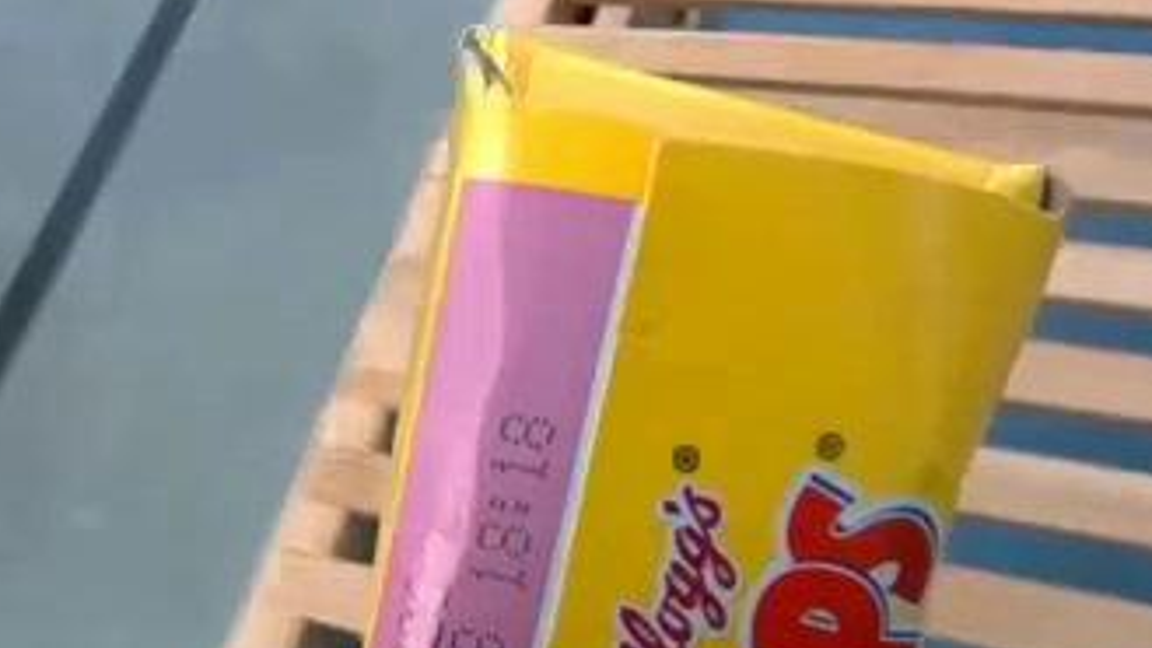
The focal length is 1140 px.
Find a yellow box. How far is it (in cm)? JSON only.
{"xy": [740, 278], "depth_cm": 7.2}
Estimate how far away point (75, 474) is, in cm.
161.1
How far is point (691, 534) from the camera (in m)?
0.07
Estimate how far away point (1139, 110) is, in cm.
25.5
